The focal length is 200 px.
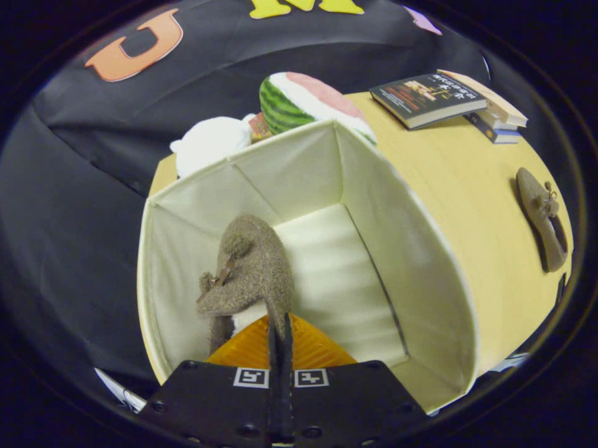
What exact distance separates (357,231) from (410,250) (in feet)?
0.41

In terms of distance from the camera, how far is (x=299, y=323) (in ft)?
0.39

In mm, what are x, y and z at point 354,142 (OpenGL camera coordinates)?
(45, 75, -145)

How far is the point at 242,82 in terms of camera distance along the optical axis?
0.42m

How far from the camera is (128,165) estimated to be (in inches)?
20.68

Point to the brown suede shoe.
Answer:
(251, 267)

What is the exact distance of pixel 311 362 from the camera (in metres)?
0.07

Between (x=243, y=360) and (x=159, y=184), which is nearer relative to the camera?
(x=243, y=360)

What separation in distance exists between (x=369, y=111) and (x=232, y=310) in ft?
1.68

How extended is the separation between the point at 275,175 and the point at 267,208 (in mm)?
60

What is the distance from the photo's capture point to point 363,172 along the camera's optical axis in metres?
0.16

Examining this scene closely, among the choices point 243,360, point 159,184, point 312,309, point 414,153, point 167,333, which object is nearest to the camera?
point 243,360

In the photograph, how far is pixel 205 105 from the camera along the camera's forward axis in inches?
18.09

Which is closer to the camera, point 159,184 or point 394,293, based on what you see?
point 394,293

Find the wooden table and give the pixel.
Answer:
(464, 180)

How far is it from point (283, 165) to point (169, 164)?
0.49 m

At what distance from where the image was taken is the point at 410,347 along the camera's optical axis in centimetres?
15.7

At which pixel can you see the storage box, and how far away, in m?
(420, 261), 0.117 m

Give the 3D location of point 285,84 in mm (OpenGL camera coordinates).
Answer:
(-17, 261, -247)

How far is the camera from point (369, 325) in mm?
192
